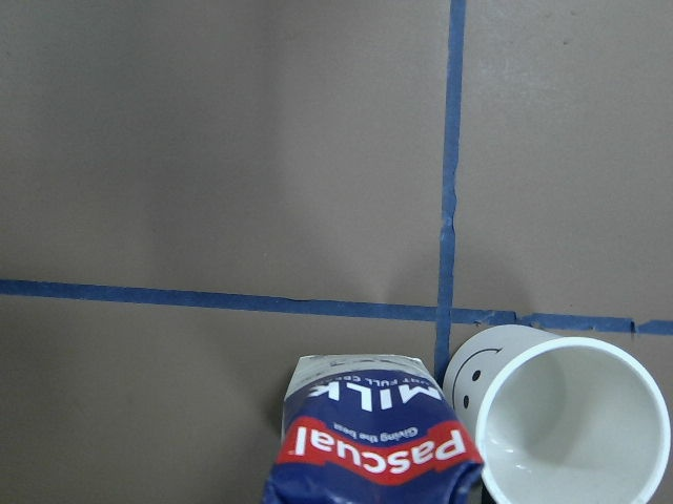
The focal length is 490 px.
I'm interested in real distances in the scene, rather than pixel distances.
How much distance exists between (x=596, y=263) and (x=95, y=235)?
12.69 inches

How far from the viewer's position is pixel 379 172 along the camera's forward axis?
0.315 meters

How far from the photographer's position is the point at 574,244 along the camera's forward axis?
0.319 meters

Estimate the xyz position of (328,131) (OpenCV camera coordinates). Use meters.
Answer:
(-0.005, -0.079, 0.314)

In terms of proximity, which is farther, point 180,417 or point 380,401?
point 180,417

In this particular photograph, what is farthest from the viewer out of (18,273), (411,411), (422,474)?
(18,273)

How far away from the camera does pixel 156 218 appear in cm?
31.0

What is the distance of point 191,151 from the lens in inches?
12.25

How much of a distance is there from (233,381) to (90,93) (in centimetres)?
20.4

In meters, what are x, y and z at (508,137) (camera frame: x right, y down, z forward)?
(0.112, -0.077, 0.318)

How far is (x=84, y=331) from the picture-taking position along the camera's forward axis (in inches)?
12.08

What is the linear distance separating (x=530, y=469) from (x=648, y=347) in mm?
116

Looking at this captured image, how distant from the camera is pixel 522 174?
1.044 feet

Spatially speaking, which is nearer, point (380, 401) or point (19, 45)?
point (380, 401)

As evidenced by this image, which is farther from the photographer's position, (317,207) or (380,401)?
(317,207)

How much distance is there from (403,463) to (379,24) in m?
0.265

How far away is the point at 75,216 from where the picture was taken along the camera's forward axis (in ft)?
1.011

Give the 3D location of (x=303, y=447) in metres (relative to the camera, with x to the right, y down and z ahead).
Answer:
(-0.012, 0.071, 0.179)

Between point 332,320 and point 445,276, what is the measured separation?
0.255 feet

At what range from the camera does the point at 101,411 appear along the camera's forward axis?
0.306 meters

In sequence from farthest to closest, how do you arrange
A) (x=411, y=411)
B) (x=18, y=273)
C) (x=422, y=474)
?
(x=18, y=273), (x=411, y=411), (x=422, y=474)

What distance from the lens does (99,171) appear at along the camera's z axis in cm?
30.9

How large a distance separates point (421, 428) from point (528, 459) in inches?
5.54
